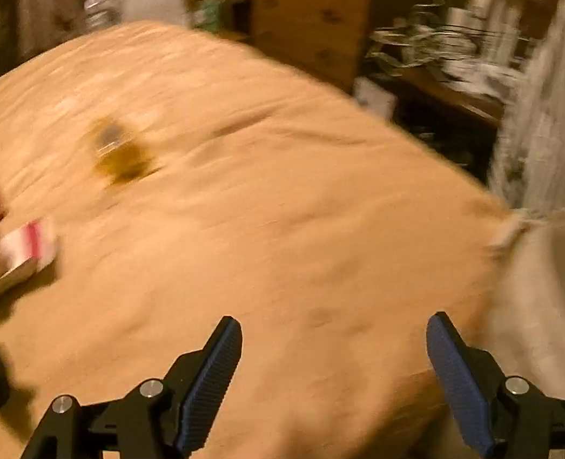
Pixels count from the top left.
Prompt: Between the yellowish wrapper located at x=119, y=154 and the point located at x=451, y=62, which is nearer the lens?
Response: yellowish wrapper

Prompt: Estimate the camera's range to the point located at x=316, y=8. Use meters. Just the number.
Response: 1.091

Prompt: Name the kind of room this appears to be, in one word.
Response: Bedroom

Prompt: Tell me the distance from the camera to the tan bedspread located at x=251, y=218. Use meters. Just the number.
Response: 0.249

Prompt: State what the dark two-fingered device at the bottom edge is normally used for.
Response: Gripping and picking up objects

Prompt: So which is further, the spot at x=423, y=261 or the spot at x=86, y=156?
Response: spot at x=86, y=156

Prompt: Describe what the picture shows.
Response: A blurry view past two dark gripper fingers shows a wide tan fabric-covered surface with a small yellow item and a white and red item on it, and cables and furniture in the background.

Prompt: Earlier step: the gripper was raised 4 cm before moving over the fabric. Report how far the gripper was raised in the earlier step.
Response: 4 cm

